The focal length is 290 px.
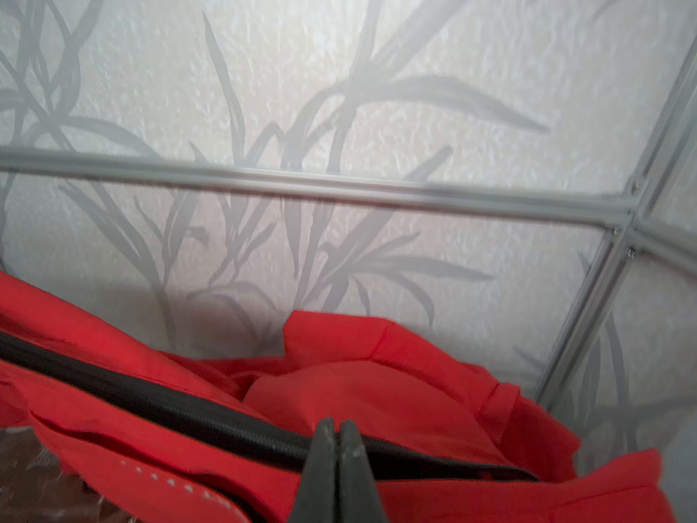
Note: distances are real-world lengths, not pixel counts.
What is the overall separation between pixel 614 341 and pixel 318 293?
1.619 ft

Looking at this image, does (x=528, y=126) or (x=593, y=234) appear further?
(x=593, y=234)

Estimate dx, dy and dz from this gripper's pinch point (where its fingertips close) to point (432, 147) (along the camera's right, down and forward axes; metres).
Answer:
(0.134, -0.214, 0.368)

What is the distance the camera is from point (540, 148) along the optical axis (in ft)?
1.469

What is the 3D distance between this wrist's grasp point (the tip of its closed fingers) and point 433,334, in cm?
54.2

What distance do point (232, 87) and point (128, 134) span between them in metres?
0.210

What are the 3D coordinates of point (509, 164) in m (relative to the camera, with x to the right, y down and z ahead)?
(0.243, -0.137, 0.460)

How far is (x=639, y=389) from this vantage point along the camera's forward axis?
0.439 meters

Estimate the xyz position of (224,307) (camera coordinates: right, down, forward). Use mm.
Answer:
(-270, 94, 622)

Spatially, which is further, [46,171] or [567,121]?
[46,171]

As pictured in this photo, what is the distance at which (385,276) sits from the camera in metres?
0.560

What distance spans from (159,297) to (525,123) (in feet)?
2.432

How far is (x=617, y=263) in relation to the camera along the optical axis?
18.51 inches

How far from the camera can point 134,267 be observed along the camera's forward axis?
1.972 feet

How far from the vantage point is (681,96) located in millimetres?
398

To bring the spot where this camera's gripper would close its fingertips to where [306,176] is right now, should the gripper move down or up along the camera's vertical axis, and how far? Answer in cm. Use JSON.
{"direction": "up", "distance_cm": 17.7}

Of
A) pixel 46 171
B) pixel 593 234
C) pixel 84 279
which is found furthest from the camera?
pixel 84 279

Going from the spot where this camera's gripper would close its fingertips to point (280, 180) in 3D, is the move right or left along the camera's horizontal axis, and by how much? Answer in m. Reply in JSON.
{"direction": "left", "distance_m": 0.104}

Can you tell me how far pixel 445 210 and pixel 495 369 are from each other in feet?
1.115

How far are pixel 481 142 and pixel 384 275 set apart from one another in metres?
0.256

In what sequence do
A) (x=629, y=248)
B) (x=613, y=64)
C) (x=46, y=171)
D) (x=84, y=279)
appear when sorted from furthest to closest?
1. (x=84, y=279)
2. (x=46, y=171)
3. (x=629, y=248)
4. (x=613, y=64)

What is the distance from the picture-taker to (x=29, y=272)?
2.063 ft

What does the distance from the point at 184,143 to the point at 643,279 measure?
0.735 metres

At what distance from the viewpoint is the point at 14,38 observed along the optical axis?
0.443 m

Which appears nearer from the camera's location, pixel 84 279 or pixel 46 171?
pixel 46 171

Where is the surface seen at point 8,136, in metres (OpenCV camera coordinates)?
(-0.624, -0.215, 0.506)

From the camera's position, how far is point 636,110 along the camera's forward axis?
41.9 centimetres
